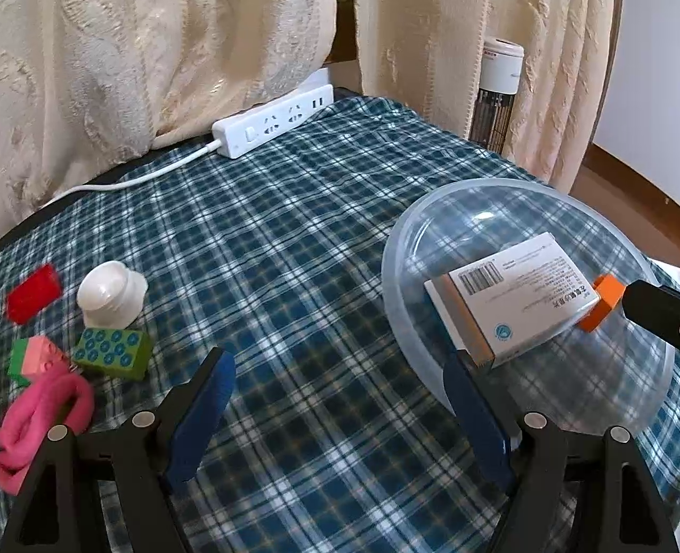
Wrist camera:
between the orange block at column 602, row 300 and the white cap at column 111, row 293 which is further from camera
white cap

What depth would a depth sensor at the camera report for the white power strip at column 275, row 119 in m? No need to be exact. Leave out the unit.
0.37

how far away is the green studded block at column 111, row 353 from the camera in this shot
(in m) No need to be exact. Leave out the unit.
0.17

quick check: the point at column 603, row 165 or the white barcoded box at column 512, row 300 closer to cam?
white barcoded box at column 512, row 300

